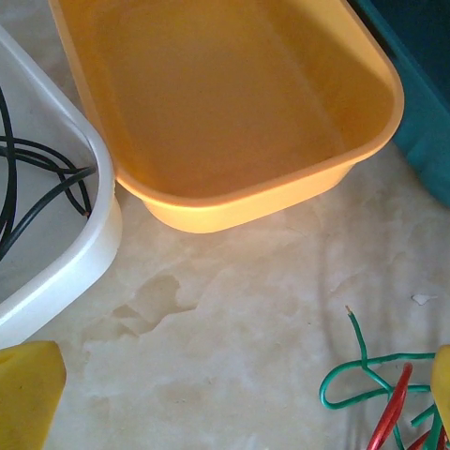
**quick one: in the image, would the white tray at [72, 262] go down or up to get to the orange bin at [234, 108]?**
up

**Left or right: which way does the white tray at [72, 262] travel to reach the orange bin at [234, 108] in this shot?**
right

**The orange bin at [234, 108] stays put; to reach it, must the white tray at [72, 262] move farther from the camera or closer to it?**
farther

